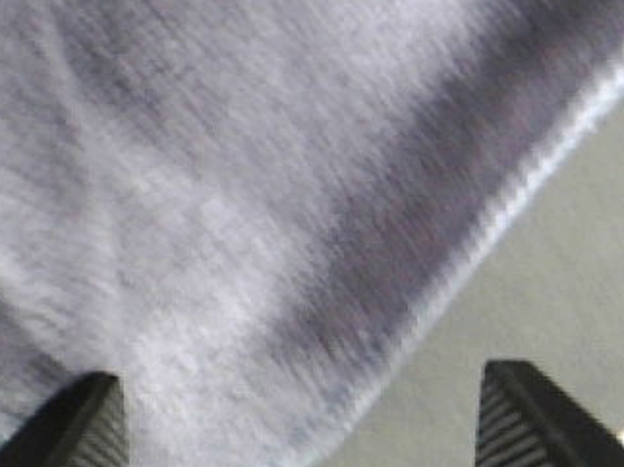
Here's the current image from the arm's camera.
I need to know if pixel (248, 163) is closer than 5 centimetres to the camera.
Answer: nope
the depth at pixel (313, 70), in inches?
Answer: 4.5 inches
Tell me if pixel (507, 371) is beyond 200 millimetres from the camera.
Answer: nope
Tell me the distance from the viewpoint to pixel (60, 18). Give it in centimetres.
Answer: 10.2 centimetres
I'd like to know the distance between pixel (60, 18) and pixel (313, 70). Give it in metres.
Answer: 0.031 metres
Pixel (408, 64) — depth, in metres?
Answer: 0.118 metres
